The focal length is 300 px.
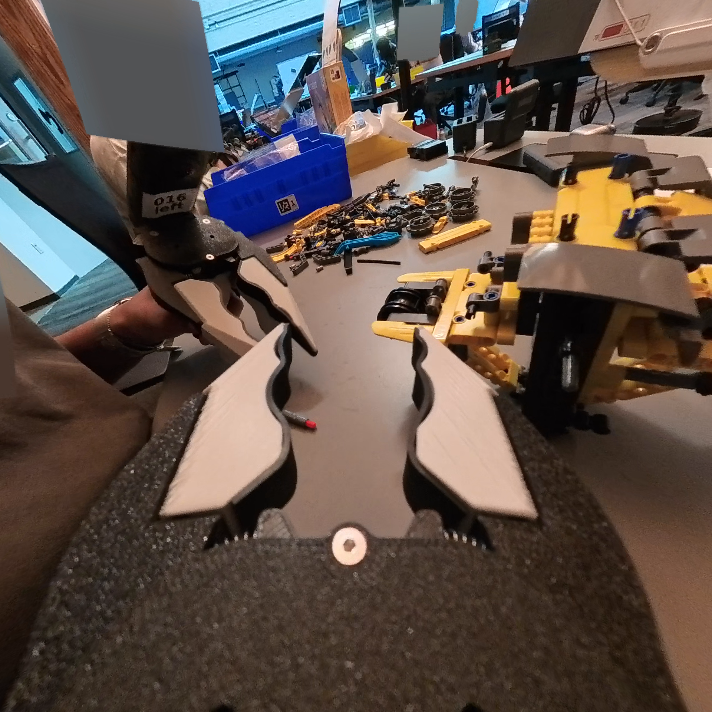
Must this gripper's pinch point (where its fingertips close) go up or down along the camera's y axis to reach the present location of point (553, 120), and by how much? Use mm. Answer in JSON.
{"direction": "up", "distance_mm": 2117}

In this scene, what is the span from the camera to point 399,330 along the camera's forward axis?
0.17 m

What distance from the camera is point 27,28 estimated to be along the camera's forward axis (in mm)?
1153

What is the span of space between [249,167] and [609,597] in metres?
0.85

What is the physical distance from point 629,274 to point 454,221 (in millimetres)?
380

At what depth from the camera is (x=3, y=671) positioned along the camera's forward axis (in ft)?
0.47

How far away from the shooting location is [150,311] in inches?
10.85

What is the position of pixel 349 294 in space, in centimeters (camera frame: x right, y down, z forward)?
(-0.8, -7.2, 35.2)

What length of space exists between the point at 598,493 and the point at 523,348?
0.360ft

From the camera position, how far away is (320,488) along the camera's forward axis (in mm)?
191

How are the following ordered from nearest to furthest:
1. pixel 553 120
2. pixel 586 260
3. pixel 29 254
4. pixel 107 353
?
pixel 586 260, pixel 107 353, pixel 553 120, pixel 29 254

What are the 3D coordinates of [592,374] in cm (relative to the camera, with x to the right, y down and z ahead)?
(11.4, 0.9, 14.4)

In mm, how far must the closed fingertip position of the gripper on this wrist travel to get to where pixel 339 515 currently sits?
112

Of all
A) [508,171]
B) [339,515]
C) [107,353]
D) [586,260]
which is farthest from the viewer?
[508,171]

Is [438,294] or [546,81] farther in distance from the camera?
[546,81]

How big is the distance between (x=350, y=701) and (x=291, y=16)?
728.8 cm

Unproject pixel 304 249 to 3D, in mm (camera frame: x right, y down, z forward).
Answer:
(-82, -170, 477)

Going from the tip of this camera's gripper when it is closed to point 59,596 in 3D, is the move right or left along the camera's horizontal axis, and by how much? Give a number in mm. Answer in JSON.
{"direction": "left", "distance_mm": 49}

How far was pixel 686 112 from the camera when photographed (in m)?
2.19

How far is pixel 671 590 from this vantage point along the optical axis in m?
0.12

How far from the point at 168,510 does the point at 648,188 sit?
18.8 centimetres

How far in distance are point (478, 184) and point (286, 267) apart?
1.138 ft

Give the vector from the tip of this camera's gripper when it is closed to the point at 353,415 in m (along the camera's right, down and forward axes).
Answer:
(-0.002, 0.060, 0.074)

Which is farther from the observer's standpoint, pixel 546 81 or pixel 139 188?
pixel 546 81

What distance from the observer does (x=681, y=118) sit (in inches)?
84.64

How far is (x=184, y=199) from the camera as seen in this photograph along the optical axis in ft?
0.77

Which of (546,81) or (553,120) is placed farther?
(553,120)
